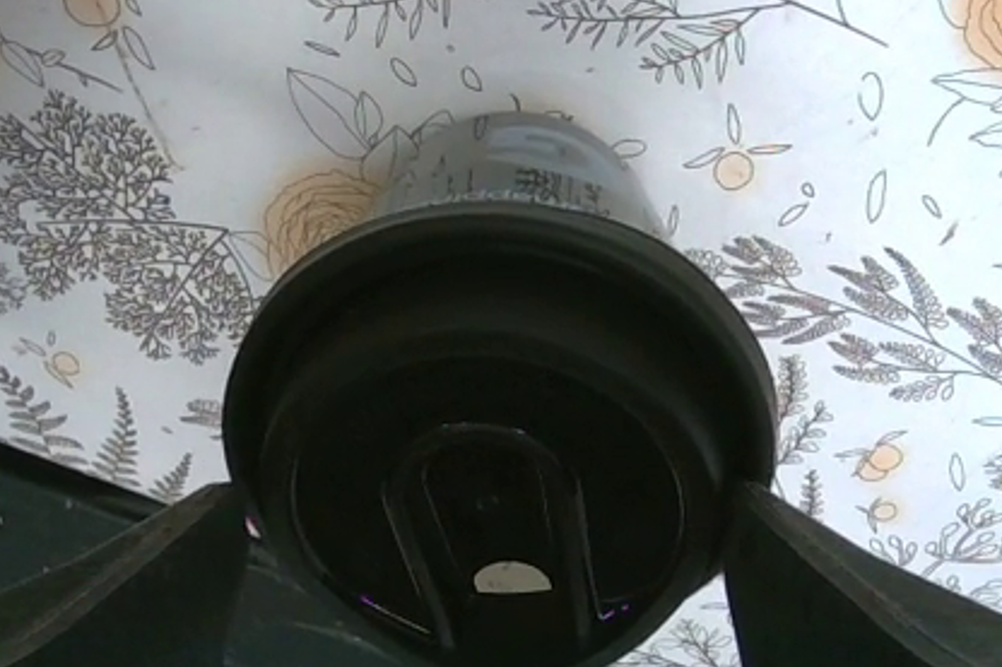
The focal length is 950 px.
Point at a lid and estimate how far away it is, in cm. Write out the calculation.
Location: (497, 410)
Edge pixels: (294, 269), (707, 577)
Size in pixels = sqrt((707 - 294)**2 + (577 - 269)**2) = 515 px
Actual size ~ 7.9 cm
Depth = focal length * actual size / size in pixels = 950 * 7.9 / 515 = 14.6 cm
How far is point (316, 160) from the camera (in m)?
0.228
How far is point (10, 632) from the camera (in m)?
0.087
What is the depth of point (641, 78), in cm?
21.3
